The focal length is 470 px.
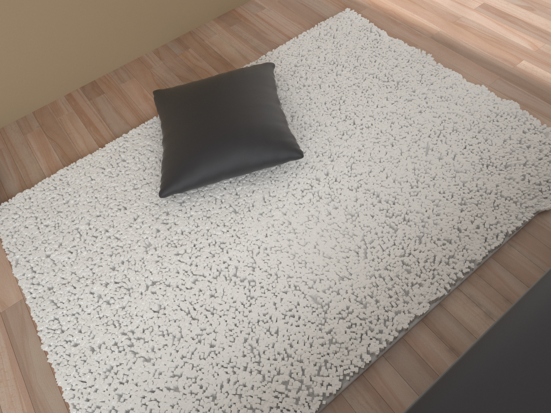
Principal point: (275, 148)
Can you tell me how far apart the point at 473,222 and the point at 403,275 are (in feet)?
1.12

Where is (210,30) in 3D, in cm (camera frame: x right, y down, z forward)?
(-37, -66, 266)

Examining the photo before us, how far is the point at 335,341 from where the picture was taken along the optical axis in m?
1.47

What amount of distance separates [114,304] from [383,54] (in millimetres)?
1620

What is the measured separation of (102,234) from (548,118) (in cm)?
187

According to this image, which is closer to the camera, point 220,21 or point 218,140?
point 218,140

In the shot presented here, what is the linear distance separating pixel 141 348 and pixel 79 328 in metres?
0.24

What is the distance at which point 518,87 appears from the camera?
2111mm

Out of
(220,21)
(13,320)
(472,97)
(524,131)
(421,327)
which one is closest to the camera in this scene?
(421,327)

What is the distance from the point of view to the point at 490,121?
196 centimetres

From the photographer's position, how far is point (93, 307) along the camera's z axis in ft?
5.34

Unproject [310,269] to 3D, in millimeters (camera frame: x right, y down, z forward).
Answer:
(122, 419, 1638)

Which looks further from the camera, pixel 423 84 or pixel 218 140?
pixel 423 84

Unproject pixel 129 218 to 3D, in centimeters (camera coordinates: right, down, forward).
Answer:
(-57, 28, 186)

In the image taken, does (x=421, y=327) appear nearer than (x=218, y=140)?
Yes

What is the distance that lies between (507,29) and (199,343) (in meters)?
2.05

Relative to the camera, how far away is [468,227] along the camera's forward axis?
166 centimetres

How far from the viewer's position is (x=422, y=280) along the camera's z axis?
155 centimetres

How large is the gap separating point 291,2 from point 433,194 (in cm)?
150

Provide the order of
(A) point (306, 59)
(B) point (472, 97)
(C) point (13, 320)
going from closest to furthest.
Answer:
(C) point (13, 320)
(B) point (472, 97)
(A) point (306, 59)

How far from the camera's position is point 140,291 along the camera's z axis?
1.65 metres

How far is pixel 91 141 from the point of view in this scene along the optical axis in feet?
7.21

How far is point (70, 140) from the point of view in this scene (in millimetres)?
2219
